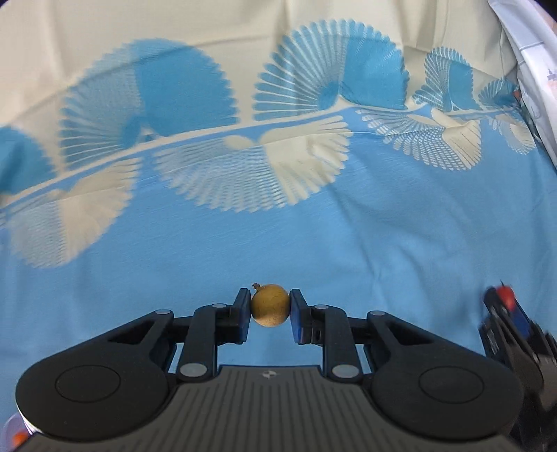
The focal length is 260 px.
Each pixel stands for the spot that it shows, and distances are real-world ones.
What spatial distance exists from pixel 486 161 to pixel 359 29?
287 mm

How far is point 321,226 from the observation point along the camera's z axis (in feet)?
0.831

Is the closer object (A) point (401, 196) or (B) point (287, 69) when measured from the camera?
(A) point (401, 196)

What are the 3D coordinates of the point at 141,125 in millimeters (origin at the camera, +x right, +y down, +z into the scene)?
(-177, -146, 298)

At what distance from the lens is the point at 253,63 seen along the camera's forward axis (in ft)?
0.948

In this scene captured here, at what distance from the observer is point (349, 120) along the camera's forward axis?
1.082 ft

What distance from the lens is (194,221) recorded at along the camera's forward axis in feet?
0.864

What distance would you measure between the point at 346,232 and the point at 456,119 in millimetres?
343

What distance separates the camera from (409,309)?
20.2 cm

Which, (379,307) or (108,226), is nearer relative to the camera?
(379,307)

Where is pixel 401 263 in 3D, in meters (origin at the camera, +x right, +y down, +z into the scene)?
(0.126, 0.029, 0.228)

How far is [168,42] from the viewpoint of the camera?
0.781 feet

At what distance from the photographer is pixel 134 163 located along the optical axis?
308 mm

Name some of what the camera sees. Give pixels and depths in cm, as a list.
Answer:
- small tan round fruit (269, 310): 12.6 cm
- blue cloth (313, 250): 24.0 cm

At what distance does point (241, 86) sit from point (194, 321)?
0.318 metres

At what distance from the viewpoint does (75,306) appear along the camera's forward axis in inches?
8.31

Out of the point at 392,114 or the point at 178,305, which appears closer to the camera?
the point at 178,305

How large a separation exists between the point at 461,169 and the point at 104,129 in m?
0.505
